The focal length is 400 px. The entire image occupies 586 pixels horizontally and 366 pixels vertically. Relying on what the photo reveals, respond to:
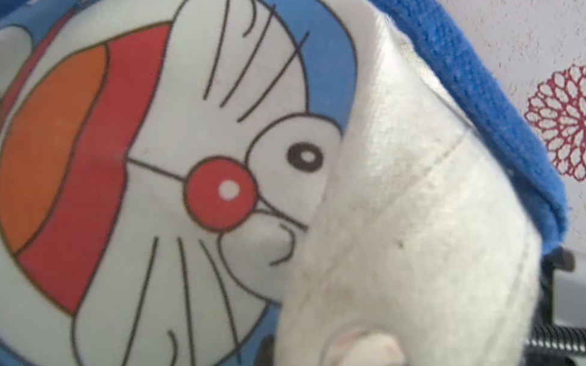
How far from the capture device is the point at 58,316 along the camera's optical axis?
0.12m

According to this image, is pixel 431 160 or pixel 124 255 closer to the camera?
pixel 431 160

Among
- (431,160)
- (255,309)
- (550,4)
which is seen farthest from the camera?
(550,4)

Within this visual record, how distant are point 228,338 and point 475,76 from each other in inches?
3.69

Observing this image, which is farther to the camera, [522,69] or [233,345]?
[522,69]

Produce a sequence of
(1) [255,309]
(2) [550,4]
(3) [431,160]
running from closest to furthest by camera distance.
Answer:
1. (3) [431,160]
2. (1) [255,309]
3. (2) [550,4]

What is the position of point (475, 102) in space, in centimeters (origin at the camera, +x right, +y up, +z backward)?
(5.0, 2.1, -10.8)

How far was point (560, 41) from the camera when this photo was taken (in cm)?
60.2

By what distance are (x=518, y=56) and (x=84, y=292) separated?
723 mm

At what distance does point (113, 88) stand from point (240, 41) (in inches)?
1.68

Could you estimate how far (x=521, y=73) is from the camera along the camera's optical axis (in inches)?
25.68

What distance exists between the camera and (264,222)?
0.365 feet

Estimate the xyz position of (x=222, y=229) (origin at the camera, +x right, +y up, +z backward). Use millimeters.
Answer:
(-19, -11, -113)

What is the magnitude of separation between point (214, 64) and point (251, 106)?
1.8 centimetres

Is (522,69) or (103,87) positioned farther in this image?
(522,69)

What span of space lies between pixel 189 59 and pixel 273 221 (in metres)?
0.06

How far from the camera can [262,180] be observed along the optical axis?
0.373 feet

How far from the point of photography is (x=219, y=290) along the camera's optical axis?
0.11m

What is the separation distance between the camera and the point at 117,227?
0.12 m

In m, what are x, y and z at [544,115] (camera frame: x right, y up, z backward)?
(0.410, 0.105, -0.645)

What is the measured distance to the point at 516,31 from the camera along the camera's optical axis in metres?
0.64

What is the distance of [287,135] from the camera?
0.378 ft
